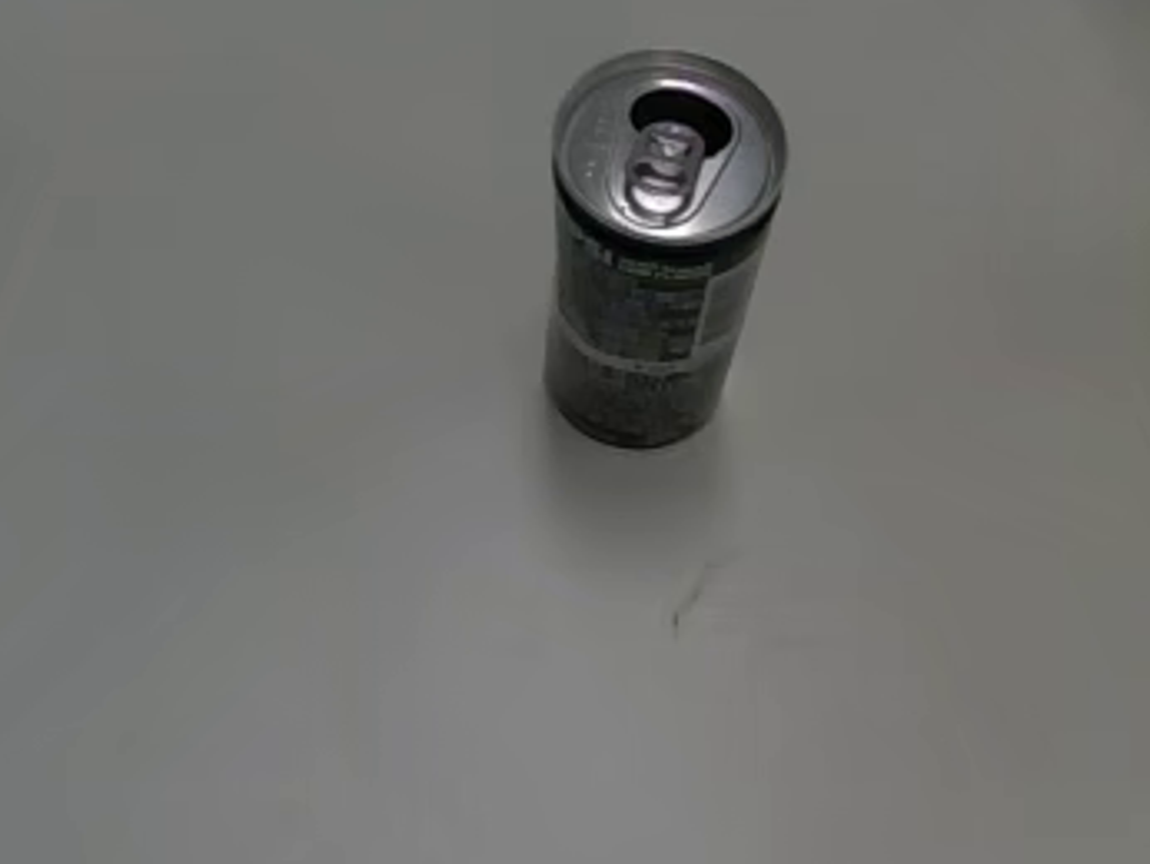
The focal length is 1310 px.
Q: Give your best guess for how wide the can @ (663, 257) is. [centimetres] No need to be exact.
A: Around 5 centimeters across.
